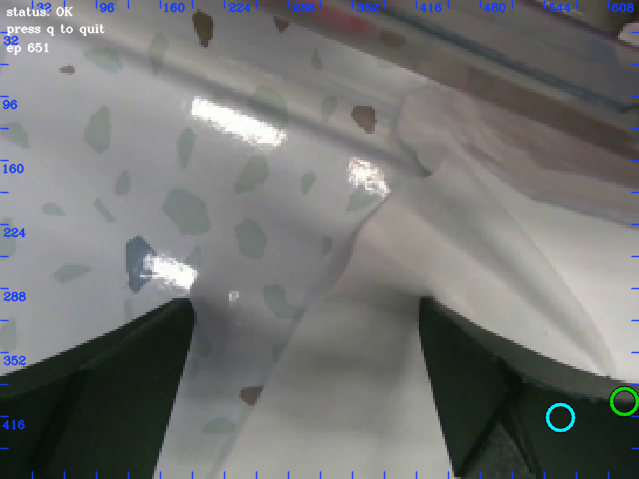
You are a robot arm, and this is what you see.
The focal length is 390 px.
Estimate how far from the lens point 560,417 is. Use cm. Approximately 6.2 centimetres.
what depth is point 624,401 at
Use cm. Approximately 5.0 centimetres.
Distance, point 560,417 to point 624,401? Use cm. Approximately 1.5 centimetres.
